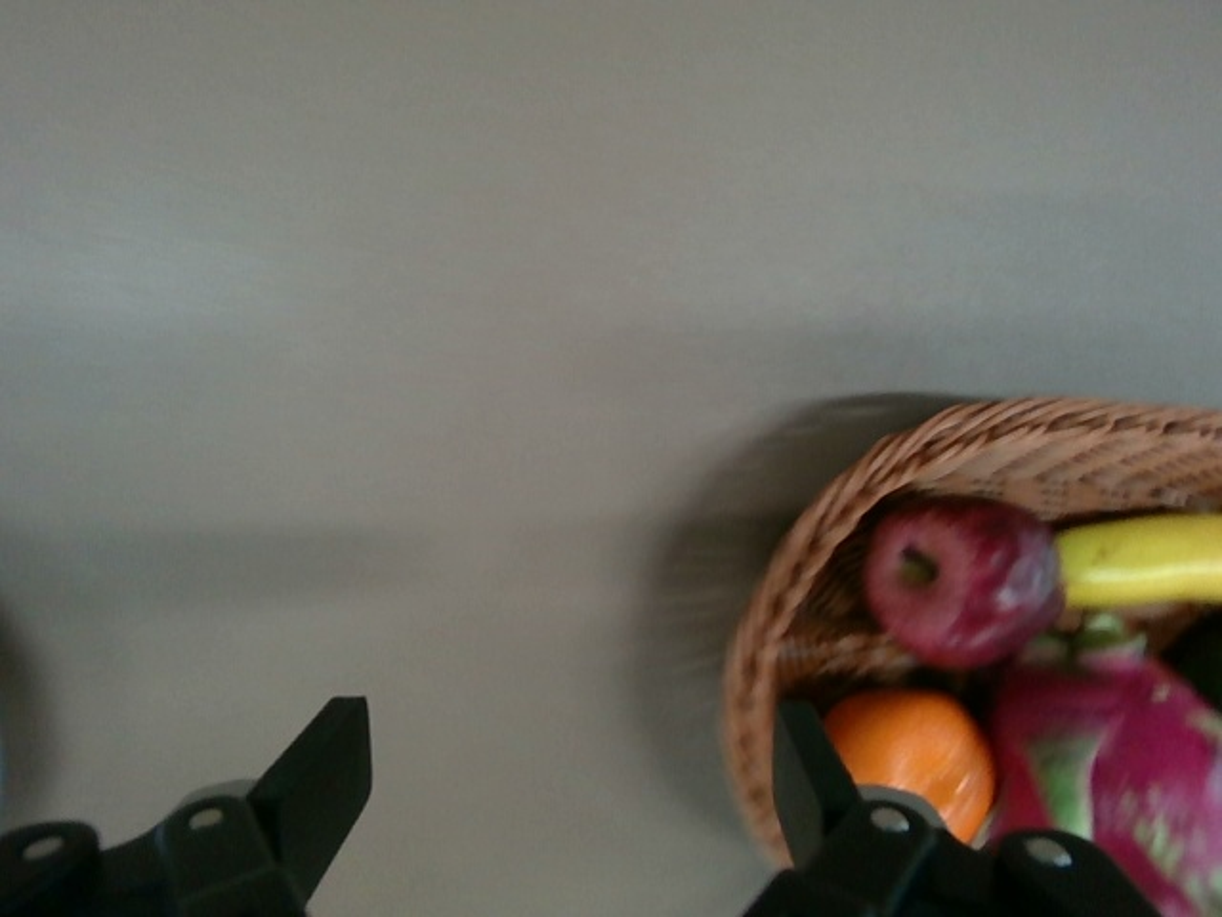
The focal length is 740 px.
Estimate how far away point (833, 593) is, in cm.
33.5
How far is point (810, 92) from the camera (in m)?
0.31
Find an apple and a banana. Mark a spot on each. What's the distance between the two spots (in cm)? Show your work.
Apple: pixel (959, 581), depth ≈ 28.0 cm
Banana: pixel (1146, 558), depth ≈ 31.8 cm
Offset in the image plane ≈ 10.0 cm
Depth offset = 31.8 - 28.0 = 3.8 cm
Distance = √(offset in the image plane² + depth offset²) = √(10.0² + 3.8²) = 10.7 cm
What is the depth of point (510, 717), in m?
0.34
